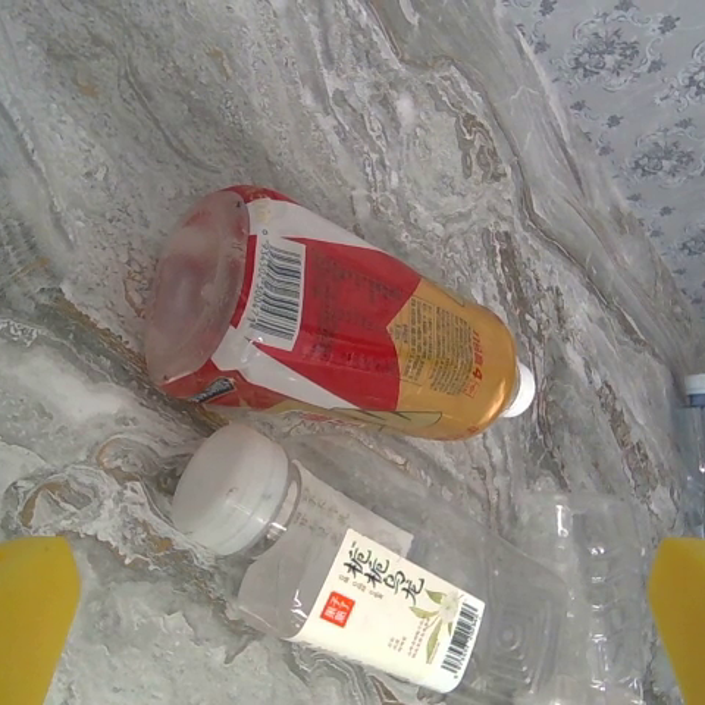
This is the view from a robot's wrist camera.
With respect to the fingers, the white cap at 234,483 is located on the left.
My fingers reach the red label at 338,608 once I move 0.3 inches left, 3.3 inches down and 2.5 inches forward.
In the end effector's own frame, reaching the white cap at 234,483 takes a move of 1.5 inches left, 1.6 inches down and 2.9 inches forward.
